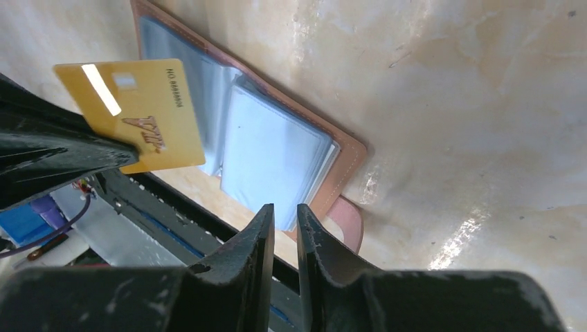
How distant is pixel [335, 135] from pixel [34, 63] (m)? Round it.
around 0.38 m
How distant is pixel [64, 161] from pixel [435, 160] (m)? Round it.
around 0.19 m
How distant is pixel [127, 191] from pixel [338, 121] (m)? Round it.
around 0.35 m
